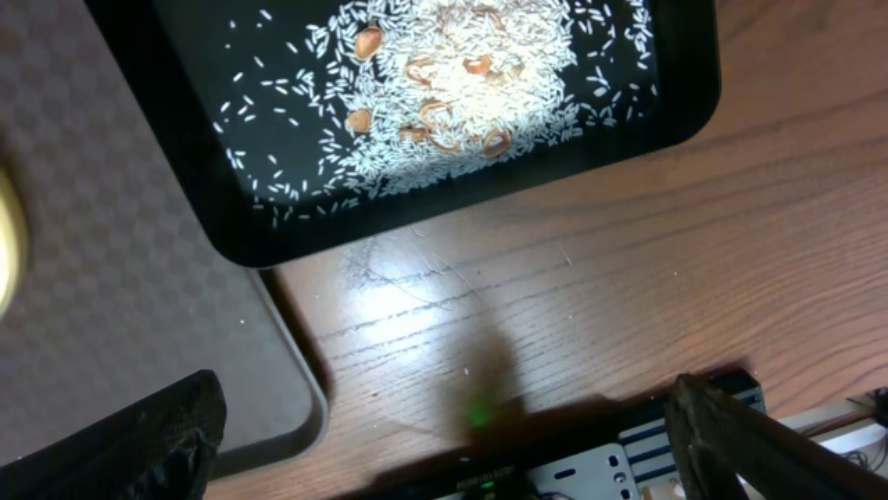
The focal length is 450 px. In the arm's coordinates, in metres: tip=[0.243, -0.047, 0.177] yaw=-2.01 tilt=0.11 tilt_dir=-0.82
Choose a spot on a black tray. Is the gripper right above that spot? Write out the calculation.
Black tray: at (174, 95)
Where the gripper would land: (429, 217)
Offset right in the picture ≈ -0.135 m
Offset up in the picture ≈ 0.064 m
Picture right, in the arm's axes = (cos(yaw), sin(yaw)) = (cos(-2.01), sin(-2.01)) = (-0.425, -0.905)
Picture up, in the arm's axes = (-sin(yaw), cos(yaw)) = (0.905, -0.425)
Move = offset right * picture right + offset up * picture up = -0.135 * (-0.425, -0.905) + 0.064 * (0.905, -0.425) = (0.115, 0.095) m
Target = tip + move = (0.243, -0.047) + (0.115, 0.095) = (0.358, 0.048) m
Length of the move = sqrt(0.115^2 + 0.095^2) = 0.149 m
Lined up (within 0.02 m)? 0.149 >= 0.02, so no
